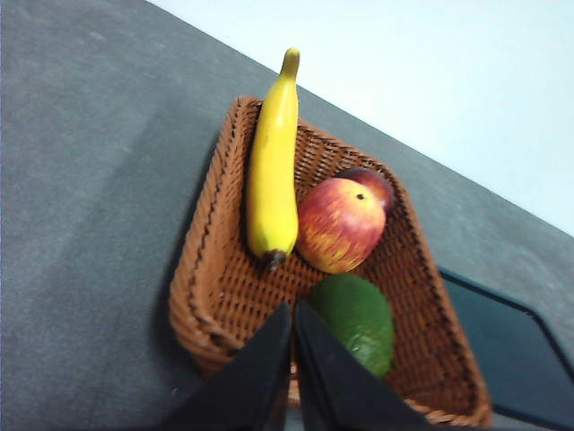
1. Assuming the fingertips can cover 30 cm in a straight line, is the avocado too far for them to reach? Write 1 for yes and 0 for no.
0
2. From the camera's view, to reach the darker fruit at x=372, y=180, which way must the banana travel horizontally?
right
3. Would you say the apple is to the left of my fingertips? Write 1 for yes and 0 for no.
0
4. Would a robot that picked up the darker fruit at x=372, y=180 and carried it to the avocado need to move it farther from the camera or closer to the camera?
closer
5. If the robot picked up the apple and carried it over to the avocado, would it move up or down in the image?
down
6. In the photo, compared with the darker fruit at x=372, y=180, is the avocado down or up?
down
